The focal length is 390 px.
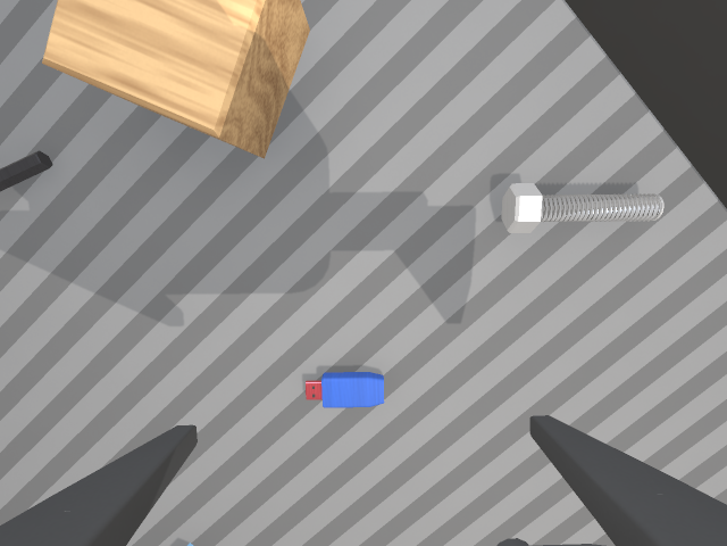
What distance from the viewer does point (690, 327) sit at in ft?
0.514

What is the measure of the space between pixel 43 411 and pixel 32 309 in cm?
4.5

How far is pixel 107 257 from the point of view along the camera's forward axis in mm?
154

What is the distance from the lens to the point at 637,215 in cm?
13.8

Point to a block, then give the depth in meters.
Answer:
(187, 59), 0.097 meters

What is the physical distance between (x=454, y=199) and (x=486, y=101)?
1.45 inches

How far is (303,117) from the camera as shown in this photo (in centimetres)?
14.4

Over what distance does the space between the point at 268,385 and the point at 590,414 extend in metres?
0.136

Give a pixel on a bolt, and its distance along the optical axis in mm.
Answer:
(536, 207), 134 mm

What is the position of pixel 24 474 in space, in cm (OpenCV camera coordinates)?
(-15.0, 8.9, 17.1)

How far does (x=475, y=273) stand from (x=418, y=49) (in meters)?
0.086

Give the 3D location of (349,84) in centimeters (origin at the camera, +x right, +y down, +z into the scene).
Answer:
(-0.5, -6.9, 14.2)

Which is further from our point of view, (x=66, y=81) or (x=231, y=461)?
(x=231, y=461)

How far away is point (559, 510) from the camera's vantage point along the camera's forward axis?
0.171 metres

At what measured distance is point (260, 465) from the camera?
16.9 centimetres

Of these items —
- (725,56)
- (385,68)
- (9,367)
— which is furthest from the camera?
(725,56)

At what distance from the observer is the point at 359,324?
0.518 feet

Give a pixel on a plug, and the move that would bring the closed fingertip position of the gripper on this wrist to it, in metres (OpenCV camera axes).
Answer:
(347, 389), offset (-0.007, 0.001, 0.041)

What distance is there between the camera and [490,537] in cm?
17.4

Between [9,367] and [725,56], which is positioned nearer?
[9,367]
